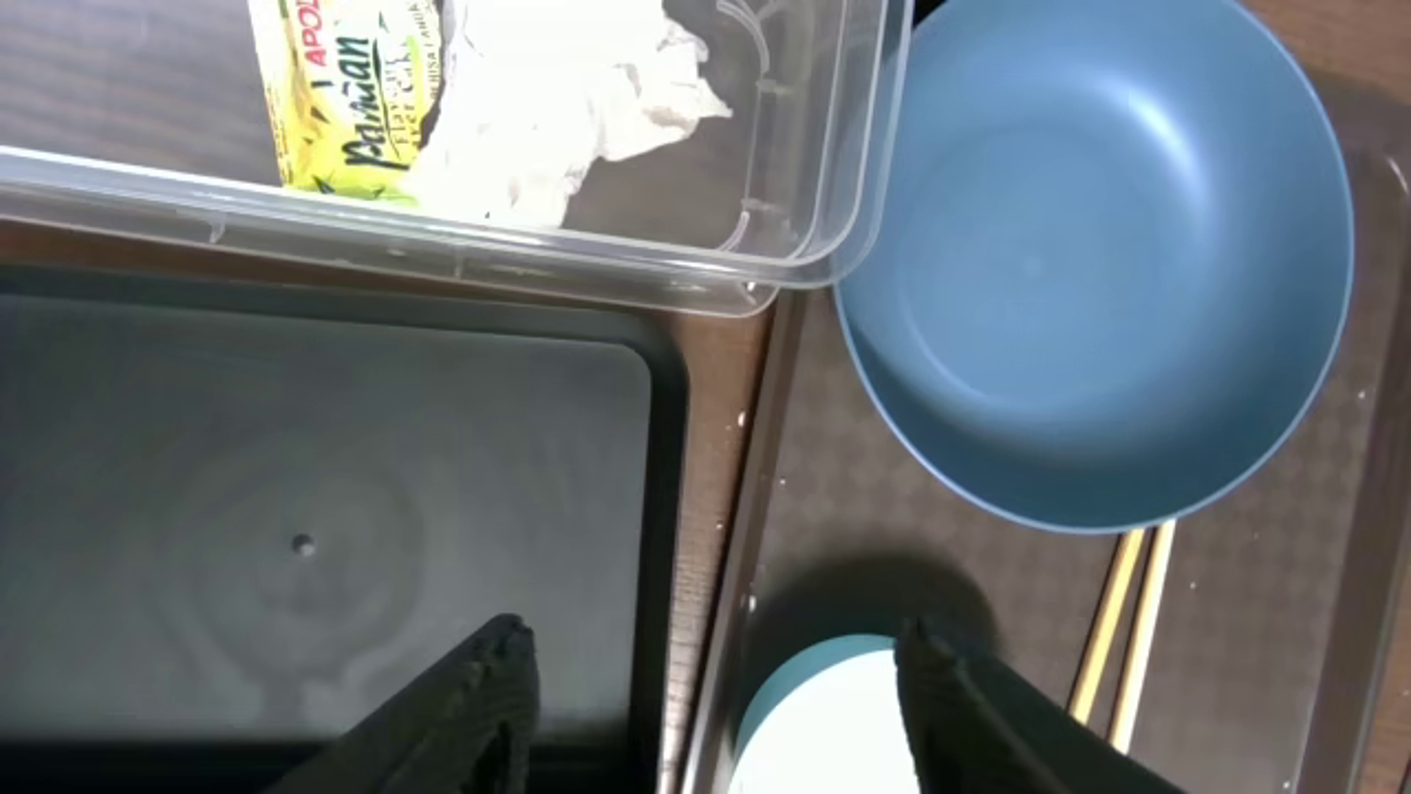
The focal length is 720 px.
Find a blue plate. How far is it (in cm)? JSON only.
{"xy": [1094, 294], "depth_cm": 30.1}
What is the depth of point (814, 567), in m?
0.290
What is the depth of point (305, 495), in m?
0.260
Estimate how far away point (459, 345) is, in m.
0.265
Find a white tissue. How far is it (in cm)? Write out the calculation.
Position in the image: (576, 87)
Endpoints: (439, 113), (728, 113)
Size in the image = 728 - 439 = 289 px
Physical size ~ 9.8 cm
Distance from the camera = focal length * physical size / size in the image = 720 * 9.8 / 289 = 24.4 cm
